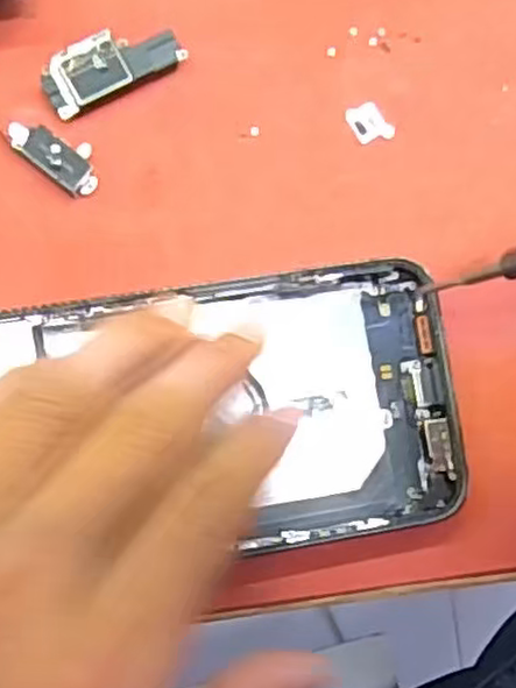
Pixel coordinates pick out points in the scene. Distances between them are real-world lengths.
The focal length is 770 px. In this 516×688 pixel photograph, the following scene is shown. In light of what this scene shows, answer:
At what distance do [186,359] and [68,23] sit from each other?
12.0 cm

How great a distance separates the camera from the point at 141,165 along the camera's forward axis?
235mm

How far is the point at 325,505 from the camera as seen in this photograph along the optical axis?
0.221 metres

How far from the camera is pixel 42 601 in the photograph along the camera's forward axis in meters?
0.127

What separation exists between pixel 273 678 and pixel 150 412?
2.81 inches

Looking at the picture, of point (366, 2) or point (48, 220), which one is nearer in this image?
point (48, 220)

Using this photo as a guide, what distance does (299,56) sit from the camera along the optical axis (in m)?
0.246

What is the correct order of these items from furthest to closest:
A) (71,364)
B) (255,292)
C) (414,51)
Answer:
(414,51) > (255,292) > (71,364)

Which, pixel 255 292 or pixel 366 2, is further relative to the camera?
pixel 366 2

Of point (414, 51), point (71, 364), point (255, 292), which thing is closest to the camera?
point (71, 364)

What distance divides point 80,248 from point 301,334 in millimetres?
69

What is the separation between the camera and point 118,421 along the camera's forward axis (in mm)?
155

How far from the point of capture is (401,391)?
0.758 feet

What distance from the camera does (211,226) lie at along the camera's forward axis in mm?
236

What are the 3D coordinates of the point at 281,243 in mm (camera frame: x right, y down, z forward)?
(6, -28, 238)

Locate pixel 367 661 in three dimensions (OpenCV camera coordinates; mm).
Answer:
(77, 223, 517)

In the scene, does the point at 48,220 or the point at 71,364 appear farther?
the point at 48,220

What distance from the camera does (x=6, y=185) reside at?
0.227 m

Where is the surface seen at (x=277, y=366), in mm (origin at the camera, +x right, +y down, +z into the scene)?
(5, 7, 227)

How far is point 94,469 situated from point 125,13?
0.491 ft

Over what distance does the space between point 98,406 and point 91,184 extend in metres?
0.097

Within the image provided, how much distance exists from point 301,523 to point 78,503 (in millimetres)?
92

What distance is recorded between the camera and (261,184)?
239 mm
